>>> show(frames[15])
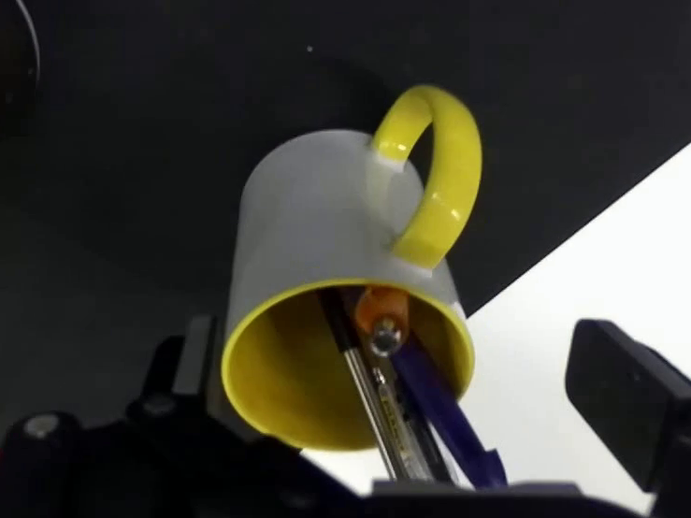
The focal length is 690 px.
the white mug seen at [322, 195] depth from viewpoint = 23.3 cm
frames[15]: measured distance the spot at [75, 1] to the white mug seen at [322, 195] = 11.7 cm
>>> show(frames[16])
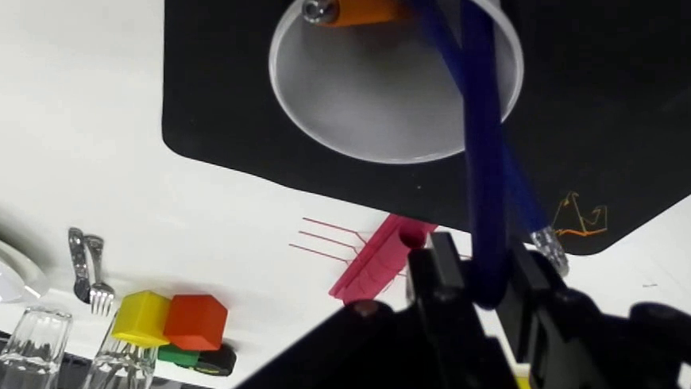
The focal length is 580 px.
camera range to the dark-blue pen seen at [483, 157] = 15.8 cm
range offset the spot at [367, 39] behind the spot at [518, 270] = 10.5 cm
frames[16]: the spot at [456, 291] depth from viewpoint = 12.6 cm
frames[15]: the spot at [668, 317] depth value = 35.5 cm
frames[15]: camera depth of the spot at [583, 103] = 27.7 cm
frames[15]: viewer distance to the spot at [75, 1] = 24.1 cm
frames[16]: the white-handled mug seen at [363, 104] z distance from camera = 24.3 cm
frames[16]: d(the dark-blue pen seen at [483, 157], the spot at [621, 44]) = 19.5 cm
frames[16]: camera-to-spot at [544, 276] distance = 13.6 cm
